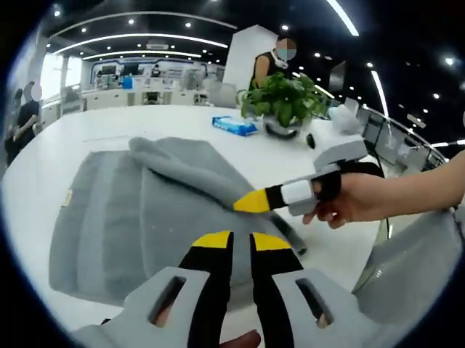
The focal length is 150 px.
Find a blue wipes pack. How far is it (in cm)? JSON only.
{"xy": [235, 125], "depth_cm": 56.5}
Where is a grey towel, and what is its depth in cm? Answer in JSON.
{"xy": [145, 210], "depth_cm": 17.0}
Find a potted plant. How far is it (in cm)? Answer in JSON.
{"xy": [287, 101], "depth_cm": 53.0}
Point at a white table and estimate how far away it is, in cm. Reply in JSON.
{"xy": [182, 119], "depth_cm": 60.8}
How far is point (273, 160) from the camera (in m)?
0.425
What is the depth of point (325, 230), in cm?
21.7
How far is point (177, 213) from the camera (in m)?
0.181
